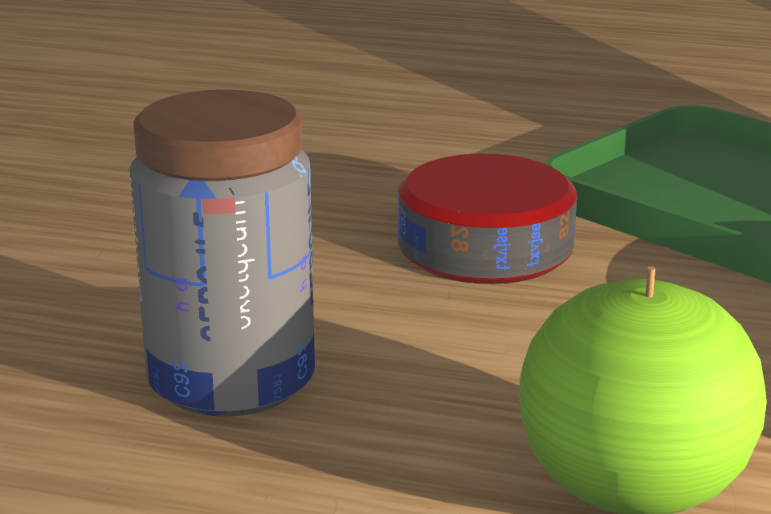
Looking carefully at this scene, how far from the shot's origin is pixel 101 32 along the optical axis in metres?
1.045

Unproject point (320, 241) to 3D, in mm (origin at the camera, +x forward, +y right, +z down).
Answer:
(714, -32, -8)

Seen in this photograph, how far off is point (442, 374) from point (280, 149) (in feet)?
0.413

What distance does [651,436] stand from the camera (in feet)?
1.515

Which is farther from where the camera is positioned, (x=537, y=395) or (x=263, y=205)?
(x=263, y=205)

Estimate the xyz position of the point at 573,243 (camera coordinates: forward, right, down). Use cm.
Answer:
(69.0, 8.9, -0.6)

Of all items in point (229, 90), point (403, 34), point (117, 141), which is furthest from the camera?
point (403, 34)

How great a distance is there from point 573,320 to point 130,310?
0.786 feet

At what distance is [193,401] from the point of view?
55.7 cm

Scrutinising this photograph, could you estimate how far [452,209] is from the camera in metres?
0.661

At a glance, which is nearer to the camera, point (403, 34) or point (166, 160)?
point (166, 160)

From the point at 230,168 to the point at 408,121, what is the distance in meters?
0.364

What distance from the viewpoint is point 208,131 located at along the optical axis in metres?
0.525

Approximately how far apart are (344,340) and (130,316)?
0.098 m

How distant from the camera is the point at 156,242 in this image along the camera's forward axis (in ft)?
1.757

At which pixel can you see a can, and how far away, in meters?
(486,218), 0.655 meters

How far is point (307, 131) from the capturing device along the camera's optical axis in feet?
2.812

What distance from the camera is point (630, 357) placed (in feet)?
1.527
